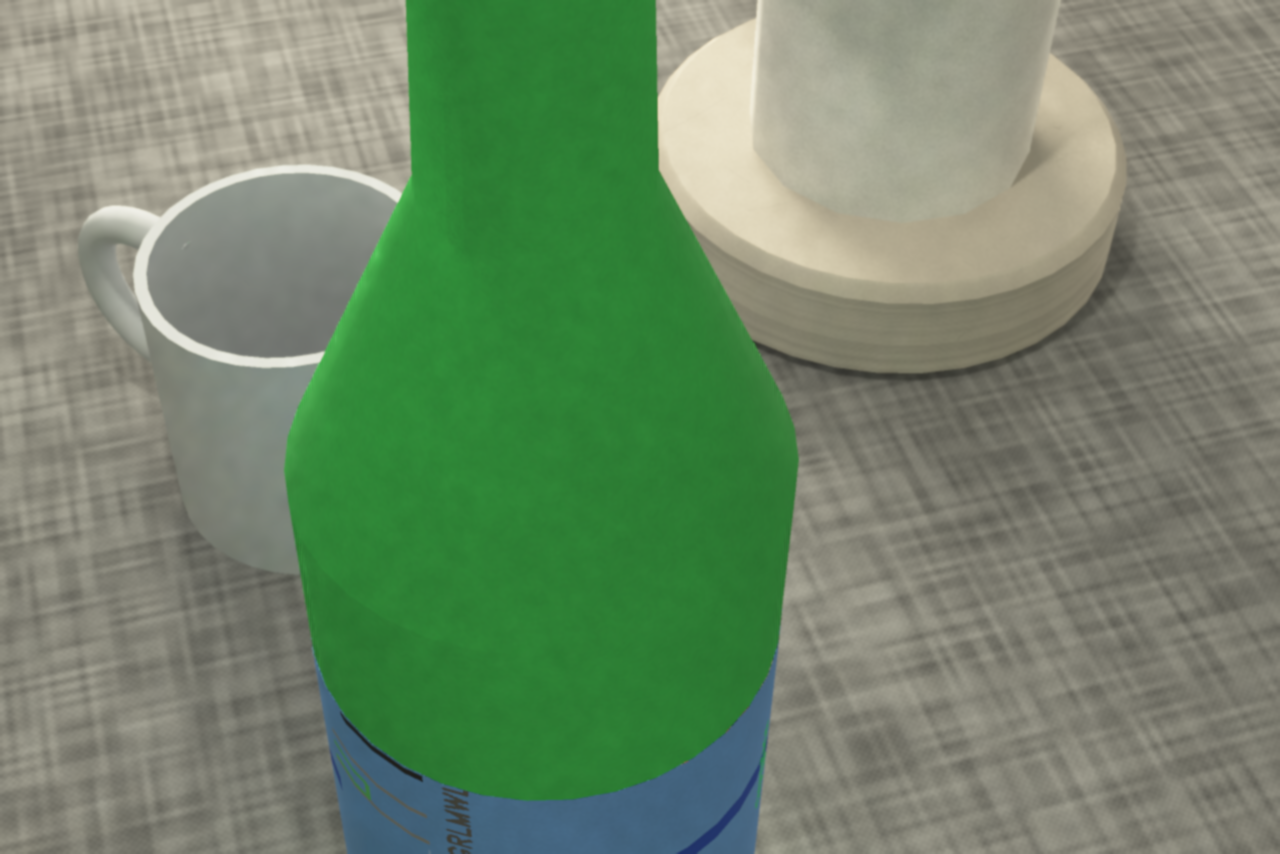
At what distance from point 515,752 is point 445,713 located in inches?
0.47

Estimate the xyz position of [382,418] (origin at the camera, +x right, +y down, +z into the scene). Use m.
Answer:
(-0.034, -0.001, 0.261)

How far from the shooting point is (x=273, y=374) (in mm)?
458

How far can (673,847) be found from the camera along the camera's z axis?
0.313 meters

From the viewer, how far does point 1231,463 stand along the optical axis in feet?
1.789

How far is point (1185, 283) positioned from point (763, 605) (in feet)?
1.141

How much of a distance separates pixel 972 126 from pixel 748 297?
0.078m

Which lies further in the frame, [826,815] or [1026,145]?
[1026,145]

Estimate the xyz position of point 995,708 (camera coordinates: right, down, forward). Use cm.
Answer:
(8.8, 7.0, 48.7)

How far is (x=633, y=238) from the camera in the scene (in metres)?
0.248

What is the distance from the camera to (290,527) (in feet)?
1.634

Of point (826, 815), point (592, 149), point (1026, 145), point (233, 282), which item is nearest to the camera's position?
point (592, 149)

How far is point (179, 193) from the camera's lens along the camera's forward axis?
24.23 inches

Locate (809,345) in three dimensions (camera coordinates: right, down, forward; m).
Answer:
(0.048, -0.023, 0.560)

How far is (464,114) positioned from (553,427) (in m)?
0.044

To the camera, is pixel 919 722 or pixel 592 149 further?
pixel 919 722

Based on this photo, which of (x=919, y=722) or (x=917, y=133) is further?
(x=917, y=133)

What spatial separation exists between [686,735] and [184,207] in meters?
0.257

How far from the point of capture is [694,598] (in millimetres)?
270

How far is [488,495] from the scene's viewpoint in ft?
0.842

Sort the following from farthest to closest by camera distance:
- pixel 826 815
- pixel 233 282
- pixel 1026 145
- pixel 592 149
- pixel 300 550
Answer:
pixel 1026 145 > pixel 233 282 > pixel 826 815 > pixel 300 550 > pixel 592 149

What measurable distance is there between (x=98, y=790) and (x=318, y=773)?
0.052 meters

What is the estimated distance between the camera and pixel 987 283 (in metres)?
0.544
